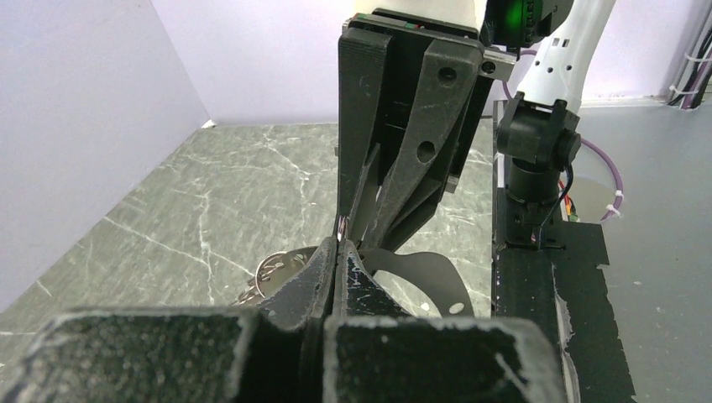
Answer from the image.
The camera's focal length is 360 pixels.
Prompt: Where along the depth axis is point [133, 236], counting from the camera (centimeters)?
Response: about 63.0 centimeters

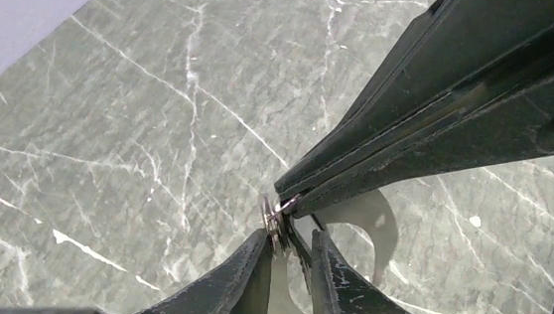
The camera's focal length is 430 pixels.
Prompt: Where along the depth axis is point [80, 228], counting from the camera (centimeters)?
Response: about 42.7 centimeters

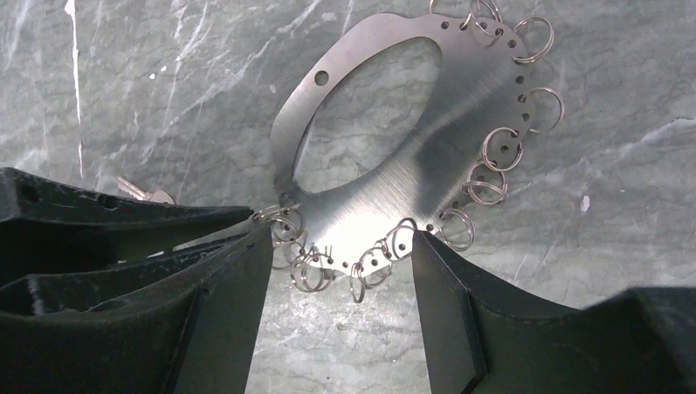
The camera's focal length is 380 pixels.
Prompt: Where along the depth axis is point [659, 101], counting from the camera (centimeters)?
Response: about 17.6 centimeters

